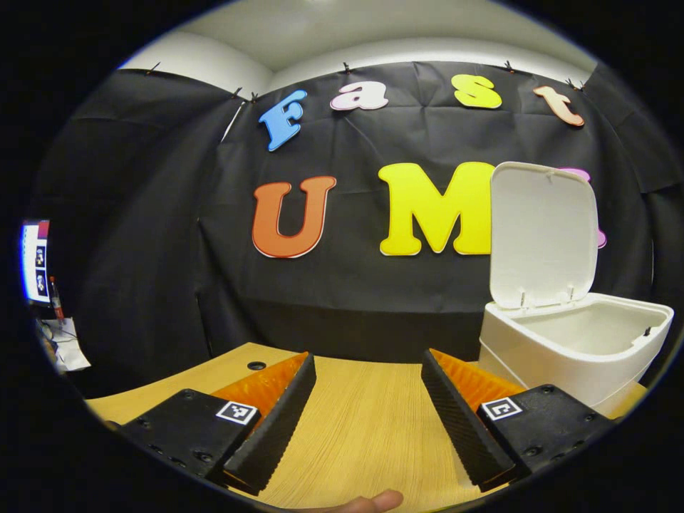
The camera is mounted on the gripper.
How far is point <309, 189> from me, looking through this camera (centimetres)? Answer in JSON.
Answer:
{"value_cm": 64.9}
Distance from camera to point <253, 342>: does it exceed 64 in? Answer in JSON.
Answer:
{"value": false}
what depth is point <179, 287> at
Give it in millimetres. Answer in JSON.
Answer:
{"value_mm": 636}
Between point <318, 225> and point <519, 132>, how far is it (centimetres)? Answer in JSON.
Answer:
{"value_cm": 73.7}
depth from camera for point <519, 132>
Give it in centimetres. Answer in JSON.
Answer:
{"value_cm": 45.3}
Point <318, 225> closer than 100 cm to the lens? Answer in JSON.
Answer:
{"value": true}
